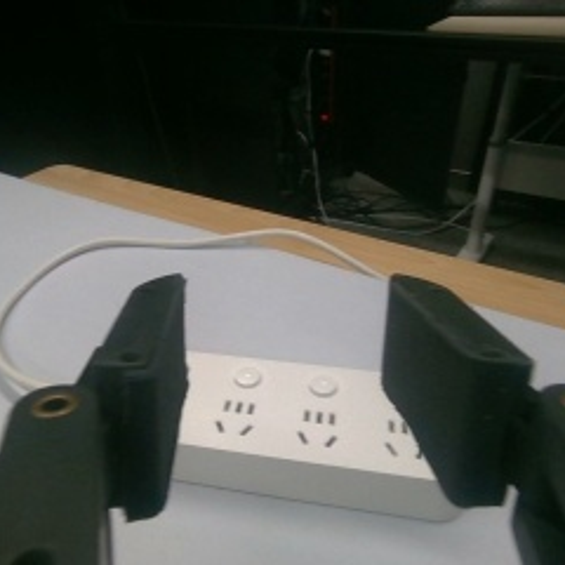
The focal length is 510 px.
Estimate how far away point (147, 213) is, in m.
0.587
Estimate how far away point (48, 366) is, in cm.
34.9
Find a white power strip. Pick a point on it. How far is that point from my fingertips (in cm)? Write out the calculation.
Where the fingertips would meet: at (270, 312), depth ≈ 11.2 cm
White power strip: at (295, 434), depth ≈ 25.2 cm
Forward = object depth − fingertip depth = 25.2 − 11.2 = 14.0 cm
Right of the fingertips ≈ 2.3 cm
Down from the fingertips ≈ 6.9 cm
Straight-line distance = √(forward² + right² + down²) = √(14.0² + 2.3² + 6.9²) = 15.8 cm
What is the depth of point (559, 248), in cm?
166.3
